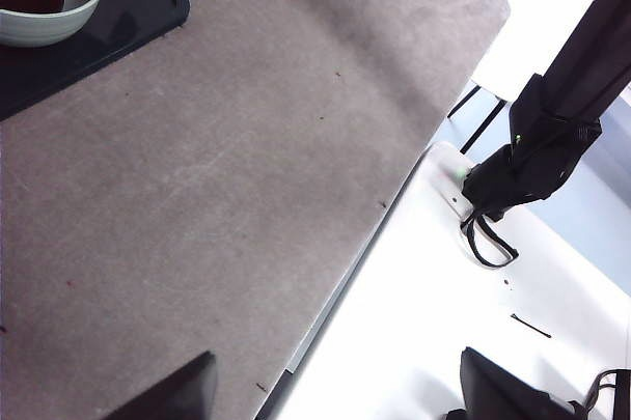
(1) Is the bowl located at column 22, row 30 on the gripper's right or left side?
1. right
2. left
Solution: 2
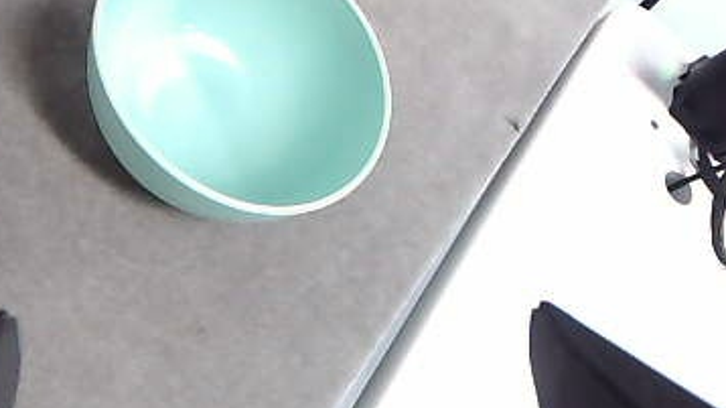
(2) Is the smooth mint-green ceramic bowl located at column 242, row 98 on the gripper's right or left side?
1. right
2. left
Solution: 2
